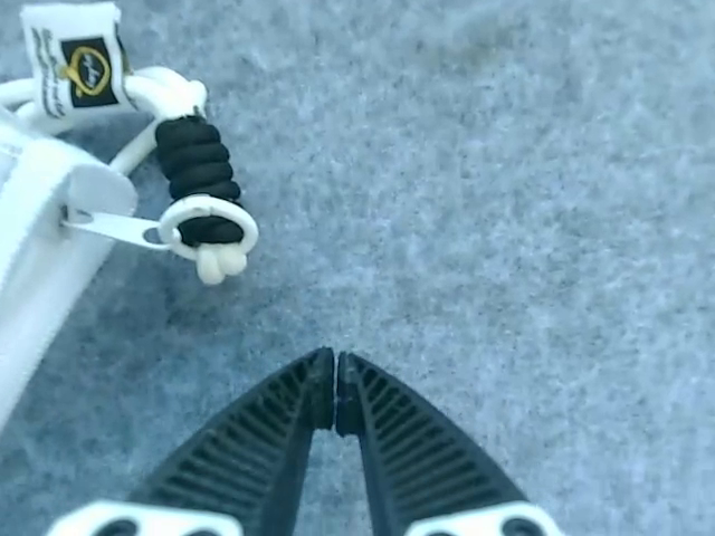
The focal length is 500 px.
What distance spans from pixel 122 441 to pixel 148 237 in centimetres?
5.8

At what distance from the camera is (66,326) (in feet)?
0.462

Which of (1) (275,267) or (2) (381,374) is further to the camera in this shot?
(1) (275,267)

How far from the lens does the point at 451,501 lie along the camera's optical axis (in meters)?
0.080

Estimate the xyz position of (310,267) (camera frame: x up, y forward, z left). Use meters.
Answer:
(0.000, 0.139, 0.017)

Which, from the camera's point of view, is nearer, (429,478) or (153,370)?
(429,478)

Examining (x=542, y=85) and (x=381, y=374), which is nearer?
(x=381, y=374)

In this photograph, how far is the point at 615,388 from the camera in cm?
12.8

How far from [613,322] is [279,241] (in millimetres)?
91

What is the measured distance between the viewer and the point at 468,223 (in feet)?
0.452

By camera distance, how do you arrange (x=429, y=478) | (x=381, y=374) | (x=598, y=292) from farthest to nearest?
1. (x=598, y=292)
2. (x=381, y=374)
3. (x=429, y=478)

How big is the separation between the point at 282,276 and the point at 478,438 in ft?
0.220

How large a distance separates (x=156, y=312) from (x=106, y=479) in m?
0.045

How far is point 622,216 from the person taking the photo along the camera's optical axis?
0.444 feet

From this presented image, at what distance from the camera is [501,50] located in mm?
145

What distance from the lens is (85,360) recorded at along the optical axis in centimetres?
13.9

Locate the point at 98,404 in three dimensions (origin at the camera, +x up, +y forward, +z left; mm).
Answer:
(-37, 137, 74)

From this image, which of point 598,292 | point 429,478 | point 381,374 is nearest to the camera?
point 429,478

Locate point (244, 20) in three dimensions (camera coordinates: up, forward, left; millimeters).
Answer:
(74, 152, 38)

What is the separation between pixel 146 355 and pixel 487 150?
0.110 metres

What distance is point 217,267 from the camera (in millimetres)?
123

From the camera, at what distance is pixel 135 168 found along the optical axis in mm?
147

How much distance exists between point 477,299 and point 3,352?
0.114 meters
